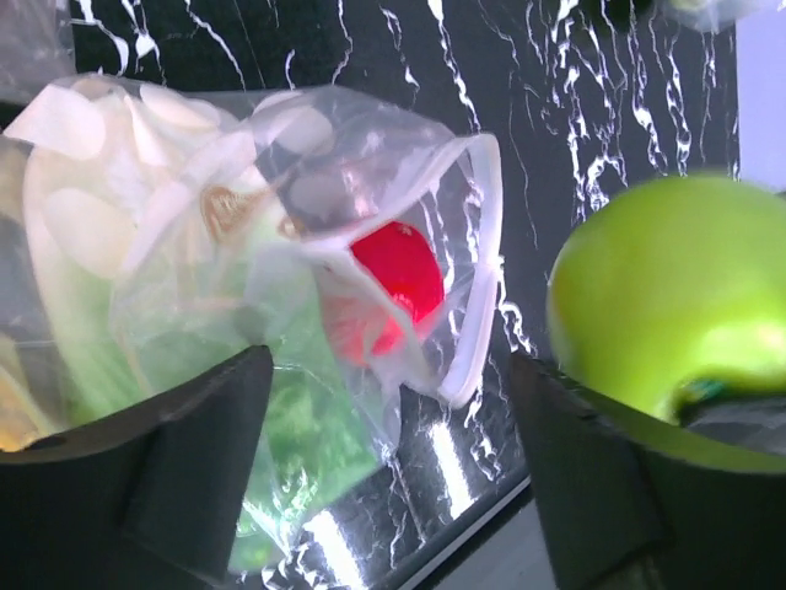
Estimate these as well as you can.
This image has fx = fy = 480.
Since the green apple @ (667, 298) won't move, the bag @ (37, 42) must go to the right in the image to meet it.
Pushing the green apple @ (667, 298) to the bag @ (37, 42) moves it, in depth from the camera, farther
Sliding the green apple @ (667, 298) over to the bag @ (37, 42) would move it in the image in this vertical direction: up.
